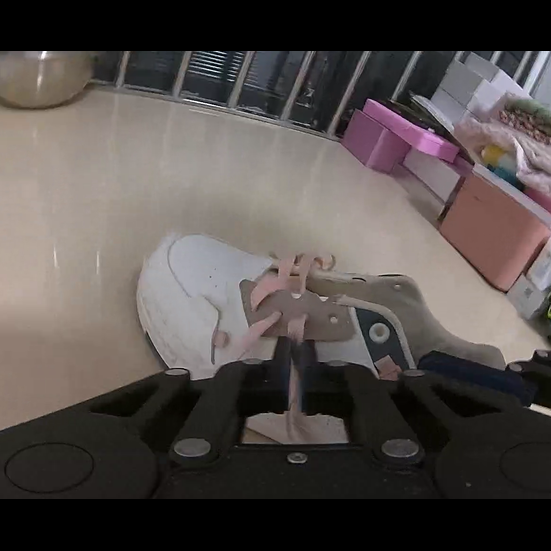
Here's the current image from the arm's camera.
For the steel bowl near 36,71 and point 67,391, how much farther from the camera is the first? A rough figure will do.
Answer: The steel bowl near 36,71 is 242 millimeters farther back.
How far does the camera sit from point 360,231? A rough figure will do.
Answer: Roughly 447 millimeters.
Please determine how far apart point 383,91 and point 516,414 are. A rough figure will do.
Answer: About 925 millimeters.
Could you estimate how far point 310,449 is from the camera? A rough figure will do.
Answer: I'd say 61 millimeters.
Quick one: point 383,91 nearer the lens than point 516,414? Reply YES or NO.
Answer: NO
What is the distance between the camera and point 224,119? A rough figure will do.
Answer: 663 millimeters, roughly.
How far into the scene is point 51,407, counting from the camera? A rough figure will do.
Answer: The depth is 159 millimeters.
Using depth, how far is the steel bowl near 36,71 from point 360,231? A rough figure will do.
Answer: It comes to 587 millimeters.
